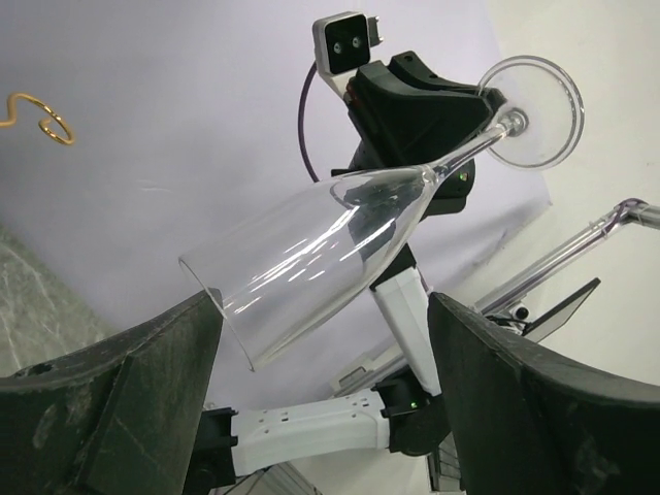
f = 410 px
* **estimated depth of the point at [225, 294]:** 13.4 centimetres
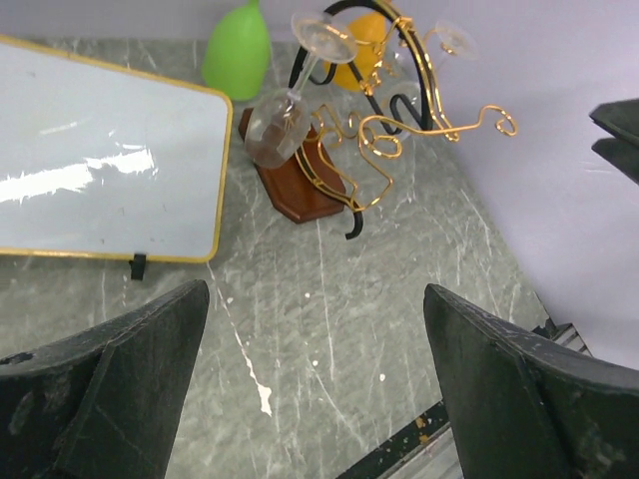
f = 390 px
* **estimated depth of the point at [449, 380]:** 12.0 centimetres
